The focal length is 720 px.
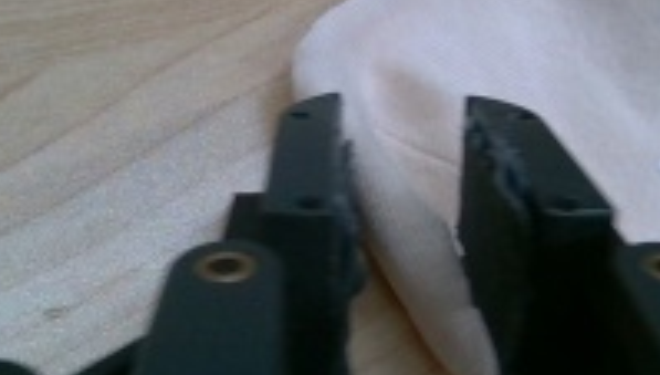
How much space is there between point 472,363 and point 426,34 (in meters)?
0.057

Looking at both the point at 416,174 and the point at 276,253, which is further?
the point at 416,174

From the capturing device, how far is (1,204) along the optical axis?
0.325 feet

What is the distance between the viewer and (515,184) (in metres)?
0.082

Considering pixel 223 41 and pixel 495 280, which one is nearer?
pixel 495 280

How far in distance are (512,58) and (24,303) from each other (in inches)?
3.70

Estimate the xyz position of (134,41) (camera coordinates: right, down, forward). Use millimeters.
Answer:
(-32, -24, 116)

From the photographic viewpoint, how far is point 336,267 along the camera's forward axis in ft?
0.250

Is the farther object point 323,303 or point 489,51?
point 489,51

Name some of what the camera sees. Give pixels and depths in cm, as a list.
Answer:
- soft sock (655, 81): 14.6 cm

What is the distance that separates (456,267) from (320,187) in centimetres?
3.1

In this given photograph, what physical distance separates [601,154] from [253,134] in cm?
6.5

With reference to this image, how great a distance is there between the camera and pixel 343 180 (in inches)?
3.43

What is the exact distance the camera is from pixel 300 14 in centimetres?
13.0

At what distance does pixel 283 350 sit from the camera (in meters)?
0.062

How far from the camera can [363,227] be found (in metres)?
0.102

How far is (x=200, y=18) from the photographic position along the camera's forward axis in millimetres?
122

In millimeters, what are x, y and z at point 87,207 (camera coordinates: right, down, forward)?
(-35, 3, 103)
